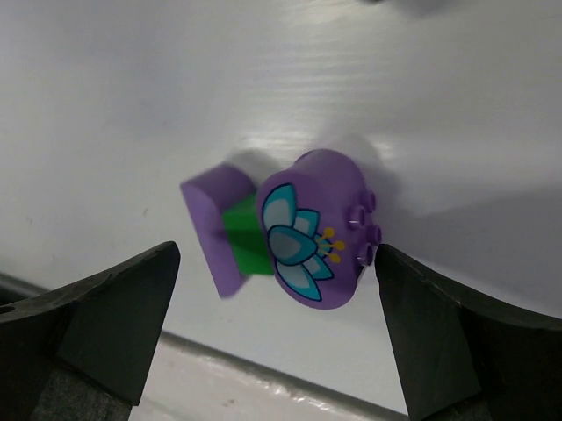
Q: Give me the depth of the small purple brick seen at <213, 228>.
A: Depth: 15.7 cm.
Q: Work out how far point <59, 248> is from the camera's viewpoint.
A: About 30.9 cm from the camera.
Q: What's the z-distance of point <465, 122> from the camera?
A: Point <465, 122> sits about 12.3 cm away.
Q: Quick one: depth of point <533, 18>?
A: Close to 10.3 cm.
Q: Looking at this photo, is point <182, 359> farther from the camera than point <368, 148>? (yes/no)
A: Yes
Q: Is point <493, 208> in excess of 20 cm from the lens? (yes/no)
A: No
